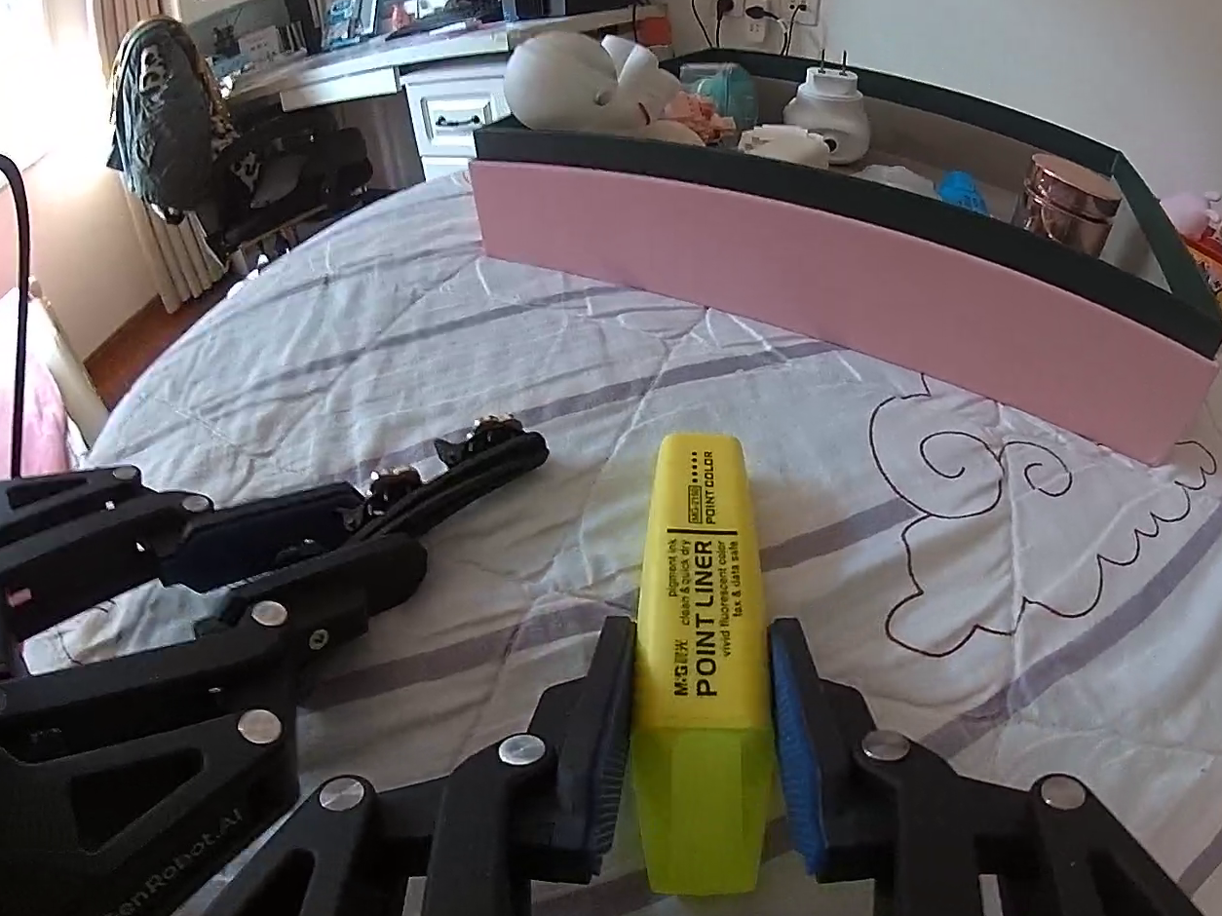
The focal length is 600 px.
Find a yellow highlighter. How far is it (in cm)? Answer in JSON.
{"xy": [700, 666], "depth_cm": 10.6}
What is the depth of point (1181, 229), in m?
0.796
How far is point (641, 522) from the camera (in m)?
0.148
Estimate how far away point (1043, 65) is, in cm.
85.1
